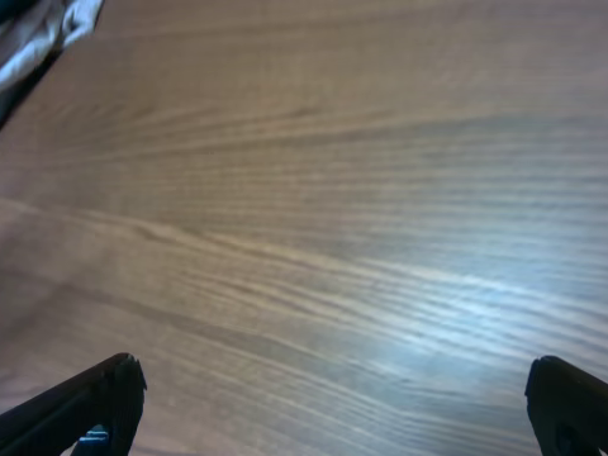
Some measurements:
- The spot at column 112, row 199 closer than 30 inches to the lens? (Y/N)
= Y
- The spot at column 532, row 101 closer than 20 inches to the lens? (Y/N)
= Y
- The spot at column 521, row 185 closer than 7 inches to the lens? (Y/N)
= N
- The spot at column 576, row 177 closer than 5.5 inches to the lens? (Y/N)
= N
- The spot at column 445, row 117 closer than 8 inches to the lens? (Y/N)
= N
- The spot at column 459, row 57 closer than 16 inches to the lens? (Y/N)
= Y
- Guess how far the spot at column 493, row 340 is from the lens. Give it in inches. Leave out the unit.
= 9.7
